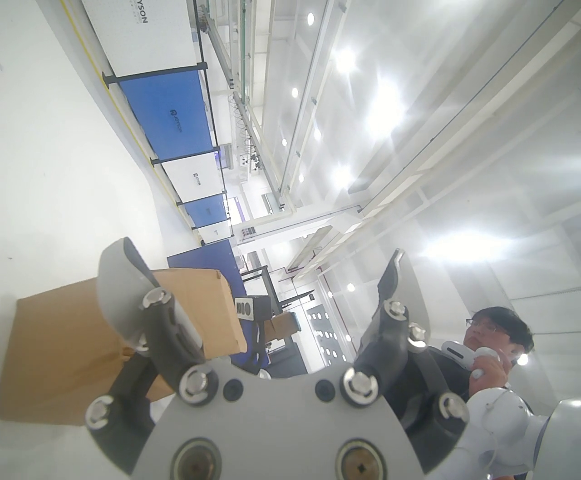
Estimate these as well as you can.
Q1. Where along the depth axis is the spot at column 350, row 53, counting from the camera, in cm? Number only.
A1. 385.5

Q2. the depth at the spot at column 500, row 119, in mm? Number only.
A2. 3453

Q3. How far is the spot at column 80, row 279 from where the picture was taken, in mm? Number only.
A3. 230

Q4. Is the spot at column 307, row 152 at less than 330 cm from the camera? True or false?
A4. False.

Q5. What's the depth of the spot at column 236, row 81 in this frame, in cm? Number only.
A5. 593.3

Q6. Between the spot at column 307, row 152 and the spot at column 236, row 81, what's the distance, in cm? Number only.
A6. 283.5

